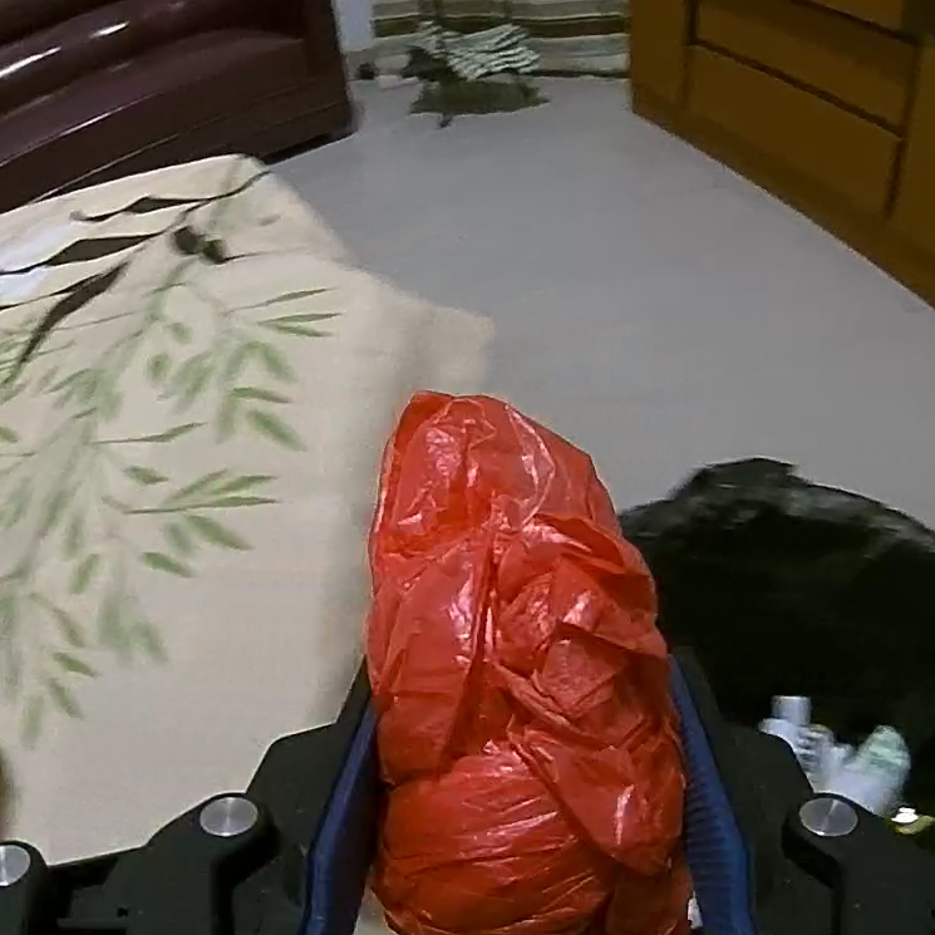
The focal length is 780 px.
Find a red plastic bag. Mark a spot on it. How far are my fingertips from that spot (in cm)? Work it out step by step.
Where the fingertips would meet: at (539, 694), depth ~ 12.9 cm
Red plastic bag: at (515, 653), depth ~ 9.0 cm
Ahead = object depth - fingertip depth = 9.0 - 12.9 = -3.9 cm
Right of the fingertips ~ -0.3 cm
Down from the fingertips ~ -1.6 cm
Distance = sqrt(ahead**2 + right**2 + down**2) = sqrt((-3.9)**2 + (-0.3)**2 + (-1.6)**2) = 4.2 cm
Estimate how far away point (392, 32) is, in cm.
224.9
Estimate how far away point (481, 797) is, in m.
0.08
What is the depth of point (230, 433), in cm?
23.0
